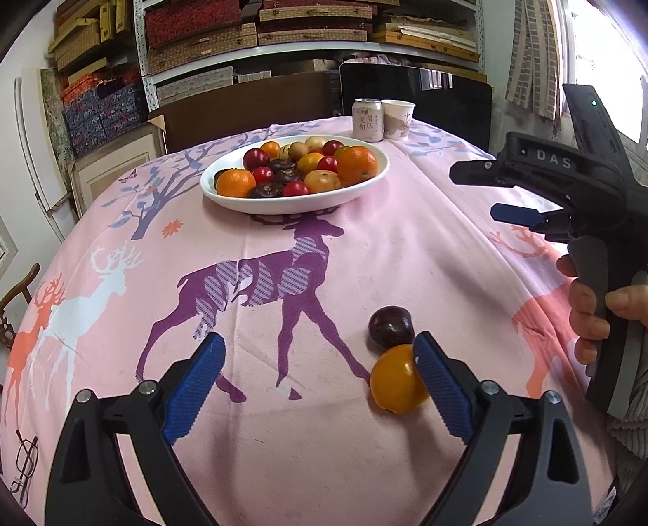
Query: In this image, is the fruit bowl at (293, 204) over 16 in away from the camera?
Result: No
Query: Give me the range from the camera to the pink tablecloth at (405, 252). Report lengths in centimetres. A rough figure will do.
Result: ~23 cm
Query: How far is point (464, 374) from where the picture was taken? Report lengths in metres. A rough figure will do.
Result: ~0.08 m
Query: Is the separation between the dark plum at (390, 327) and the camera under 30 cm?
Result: Yes
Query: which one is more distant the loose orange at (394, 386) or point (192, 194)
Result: Point (192, 194)
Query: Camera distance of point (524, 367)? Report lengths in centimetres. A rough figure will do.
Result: ~13 cm
